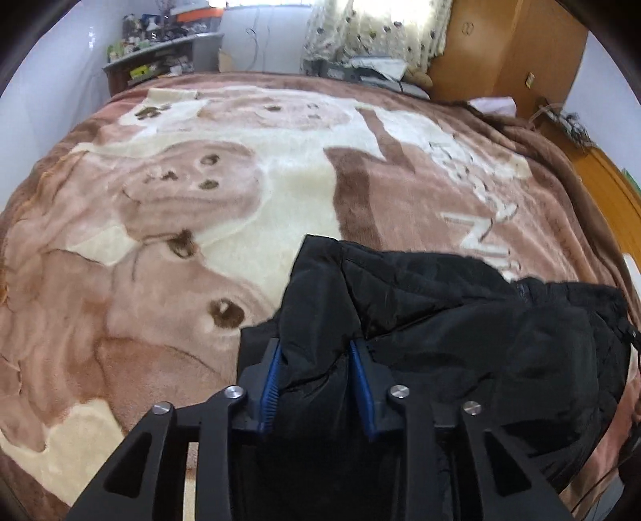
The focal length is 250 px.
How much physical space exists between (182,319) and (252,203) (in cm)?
17.4

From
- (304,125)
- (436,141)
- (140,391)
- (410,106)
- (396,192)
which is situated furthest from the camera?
(410,106)

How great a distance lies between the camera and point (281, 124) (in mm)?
460

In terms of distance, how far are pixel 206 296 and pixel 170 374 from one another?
0.298ft

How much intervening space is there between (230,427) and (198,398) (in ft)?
0.53

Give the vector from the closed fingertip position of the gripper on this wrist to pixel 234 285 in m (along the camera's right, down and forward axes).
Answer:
(-0.088, -0.029, 0.122)

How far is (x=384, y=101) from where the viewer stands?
67.4 cm

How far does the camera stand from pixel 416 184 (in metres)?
0.39

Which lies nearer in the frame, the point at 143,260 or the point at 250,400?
the point at 250,400

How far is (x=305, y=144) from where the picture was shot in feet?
1.36

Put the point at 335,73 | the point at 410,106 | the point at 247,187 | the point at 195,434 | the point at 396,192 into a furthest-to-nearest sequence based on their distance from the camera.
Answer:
the point at 335,73 → the point at 410,106 → the point at 396,192 → the point at 247,187 → the point at 195,434

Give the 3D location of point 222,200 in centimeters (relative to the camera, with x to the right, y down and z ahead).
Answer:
(-12.6, -10.7, 29.9)

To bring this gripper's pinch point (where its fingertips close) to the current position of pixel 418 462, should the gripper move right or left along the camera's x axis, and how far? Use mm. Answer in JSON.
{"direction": "right", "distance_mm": 27}

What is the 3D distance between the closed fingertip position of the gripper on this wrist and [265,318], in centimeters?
12.3

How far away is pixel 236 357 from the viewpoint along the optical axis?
21.5 centimetres

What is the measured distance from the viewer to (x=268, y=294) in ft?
0.84

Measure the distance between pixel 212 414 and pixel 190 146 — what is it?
46.9 cm

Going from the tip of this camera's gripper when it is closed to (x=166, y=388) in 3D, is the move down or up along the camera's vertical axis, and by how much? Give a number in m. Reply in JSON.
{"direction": "down", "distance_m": 0.066}

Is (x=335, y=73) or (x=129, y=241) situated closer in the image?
(x=129, y=241)

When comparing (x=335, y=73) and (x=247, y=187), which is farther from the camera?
(x=335, y=73)

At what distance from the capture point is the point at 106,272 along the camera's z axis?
0.714 ft

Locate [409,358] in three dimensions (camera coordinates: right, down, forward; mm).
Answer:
(61, 51, 149)

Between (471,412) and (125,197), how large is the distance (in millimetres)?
439

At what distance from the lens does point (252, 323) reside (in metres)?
0.24

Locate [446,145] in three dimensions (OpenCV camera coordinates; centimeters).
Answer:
(37.0, -38.8, 55.6)

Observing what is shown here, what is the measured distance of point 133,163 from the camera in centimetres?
32.3

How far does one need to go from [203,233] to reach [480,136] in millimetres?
1006
